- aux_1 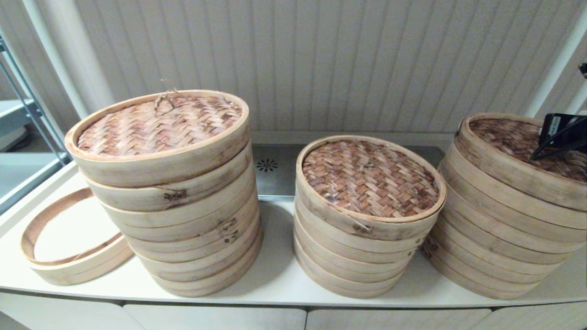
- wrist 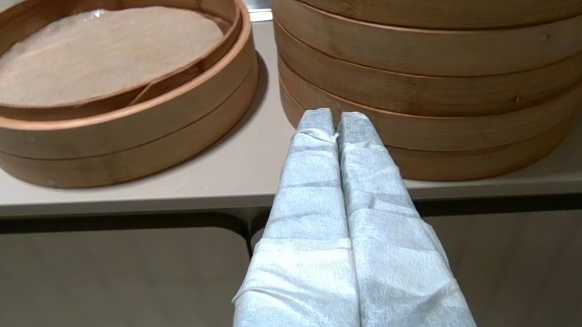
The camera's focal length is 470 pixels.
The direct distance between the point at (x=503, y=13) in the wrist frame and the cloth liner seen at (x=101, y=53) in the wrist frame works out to 15.0 inches.
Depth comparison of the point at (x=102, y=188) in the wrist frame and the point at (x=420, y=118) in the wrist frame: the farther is the point at (x=102, y=188) in the wrist frame.
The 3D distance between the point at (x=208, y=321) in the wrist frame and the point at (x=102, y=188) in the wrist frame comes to 7.7 inches.
